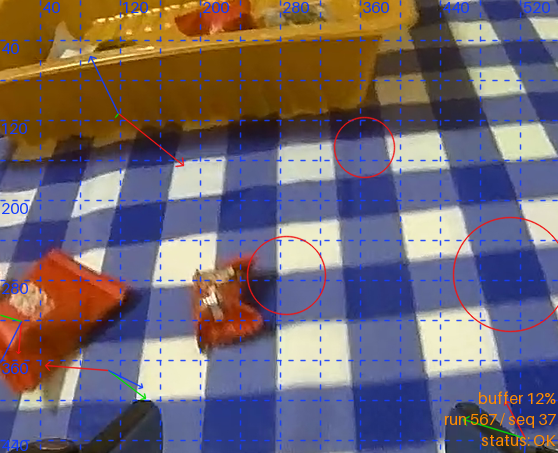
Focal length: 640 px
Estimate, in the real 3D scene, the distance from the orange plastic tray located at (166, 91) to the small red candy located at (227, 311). Roughly 14.2cm.
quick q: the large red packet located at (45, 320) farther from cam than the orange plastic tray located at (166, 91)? no
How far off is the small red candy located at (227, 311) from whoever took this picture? Looks like 24.6cm.
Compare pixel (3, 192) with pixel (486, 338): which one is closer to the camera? Pixel (486, 338) sits closer.
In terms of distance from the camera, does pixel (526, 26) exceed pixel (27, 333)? yes
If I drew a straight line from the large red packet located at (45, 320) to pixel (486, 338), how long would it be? Roughly 17.2cm.
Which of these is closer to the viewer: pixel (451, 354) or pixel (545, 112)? Pixel (451, 354) is closer.
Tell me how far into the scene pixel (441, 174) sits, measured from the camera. 29.9cm from the camera.
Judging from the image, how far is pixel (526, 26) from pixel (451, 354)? Best guess: 25.2cm.
